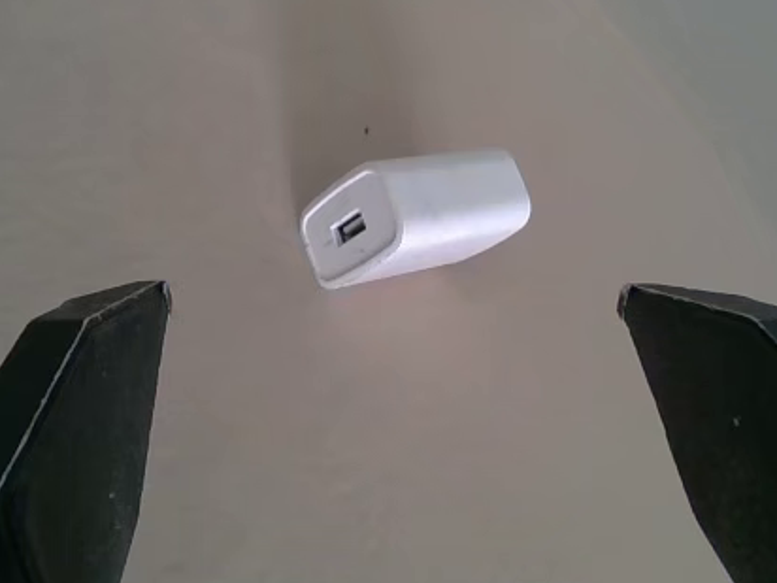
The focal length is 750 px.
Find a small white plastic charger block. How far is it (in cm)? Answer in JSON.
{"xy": [417, 221], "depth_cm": 17.3}
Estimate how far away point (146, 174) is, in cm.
18.8
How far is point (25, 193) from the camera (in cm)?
16.7
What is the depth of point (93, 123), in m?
0.184
